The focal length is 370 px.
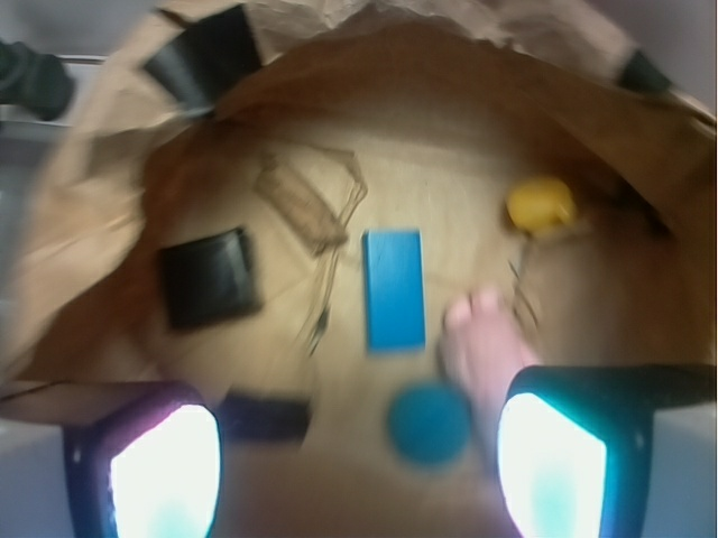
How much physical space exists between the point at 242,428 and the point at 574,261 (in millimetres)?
201

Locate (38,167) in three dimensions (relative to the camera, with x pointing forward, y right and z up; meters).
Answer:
(0.228, -0.200, 0.071)

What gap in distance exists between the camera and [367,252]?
194 mm

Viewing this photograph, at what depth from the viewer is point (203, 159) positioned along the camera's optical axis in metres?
0.204

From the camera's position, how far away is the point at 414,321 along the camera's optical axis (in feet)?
0.629

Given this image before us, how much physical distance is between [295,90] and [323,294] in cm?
11.1

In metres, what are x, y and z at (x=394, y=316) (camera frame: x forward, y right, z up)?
(0.191, 0.027, -0.022)

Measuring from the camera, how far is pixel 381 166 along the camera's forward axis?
20.6 cm

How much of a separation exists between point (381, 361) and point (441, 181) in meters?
0.105

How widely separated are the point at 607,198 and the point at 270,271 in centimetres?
19.3

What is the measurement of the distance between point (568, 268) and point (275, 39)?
0.185 meters

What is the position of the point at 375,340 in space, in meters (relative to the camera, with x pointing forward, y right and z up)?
(0.190, 0.018, -0.034)

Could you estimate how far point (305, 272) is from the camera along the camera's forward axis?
200mm

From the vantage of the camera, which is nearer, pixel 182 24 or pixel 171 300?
pixel 182 24

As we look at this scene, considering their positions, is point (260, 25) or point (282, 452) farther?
point (282, 452)

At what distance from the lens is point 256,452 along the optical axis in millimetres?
191

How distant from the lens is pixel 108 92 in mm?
105

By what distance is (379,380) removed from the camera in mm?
196

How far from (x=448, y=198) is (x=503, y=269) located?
49 millimetres

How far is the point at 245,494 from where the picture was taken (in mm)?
189
